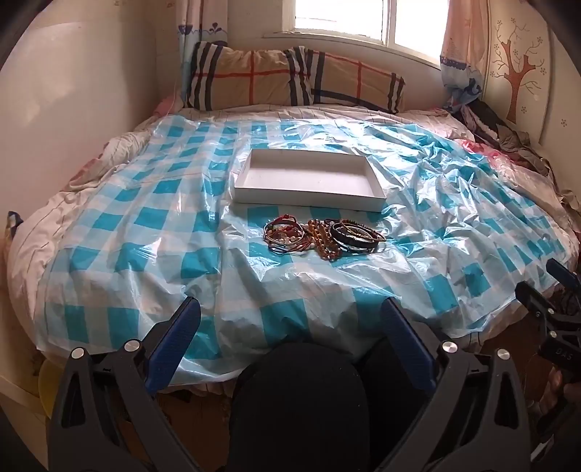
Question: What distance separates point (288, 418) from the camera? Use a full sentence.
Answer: The distance between the camera and point (288, 418) comes out to 13.8 cm.

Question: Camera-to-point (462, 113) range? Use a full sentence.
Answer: Looking through the camera, point (462, 113) is about 97.1 cm away.

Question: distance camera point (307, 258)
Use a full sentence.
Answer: Point (307, 258) has a depth from the camera of 30.6 cm.

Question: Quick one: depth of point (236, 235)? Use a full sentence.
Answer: In this image, the depth of point (236, 235) is roughly 32.1 cm.

